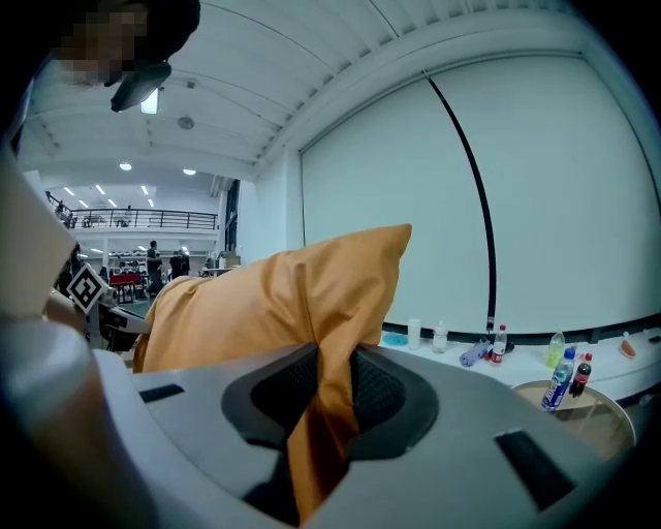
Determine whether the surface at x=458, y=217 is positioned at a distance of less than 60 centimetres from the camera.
No.
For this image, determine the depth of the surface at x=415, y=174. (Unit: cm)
Close to 94.8 centimetres.
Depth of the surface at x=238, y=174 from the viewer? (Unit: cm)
The camera is 232.3 centimetres from the surface at x=238, y=174.
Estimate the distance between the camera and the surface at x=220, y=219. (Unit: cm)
Close to 535.7 centimetres.
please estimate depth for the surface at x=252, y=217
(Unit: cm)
The depth is 259.4 centimetres.
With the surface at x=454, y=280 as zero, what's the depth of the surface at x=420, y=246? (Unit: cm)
The surface at x=420, y=246 is 14.9 centimetres farther back.
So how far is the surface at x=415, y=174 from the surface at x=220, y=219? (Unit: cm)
685.4 centimetres
